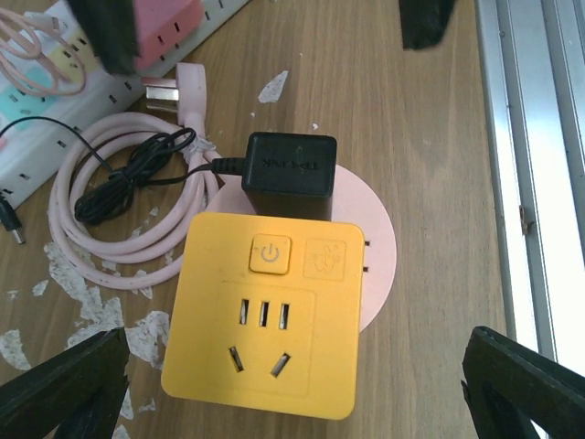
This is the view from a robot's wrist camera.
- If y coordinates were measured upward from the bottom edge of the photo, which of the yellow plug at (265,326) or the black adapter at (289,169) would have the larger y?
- The black adapter.
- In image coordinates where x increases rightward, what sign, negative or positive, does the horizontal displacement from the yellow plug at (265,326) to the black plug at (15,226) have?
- Negative.
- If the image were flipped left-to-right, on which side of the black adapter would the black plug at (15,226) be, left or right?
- Right.
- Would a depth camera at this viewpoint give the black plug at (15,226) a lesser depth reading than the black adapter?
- No.
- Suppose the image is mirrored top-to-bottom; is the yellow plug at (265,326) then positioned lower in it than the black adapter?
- No.
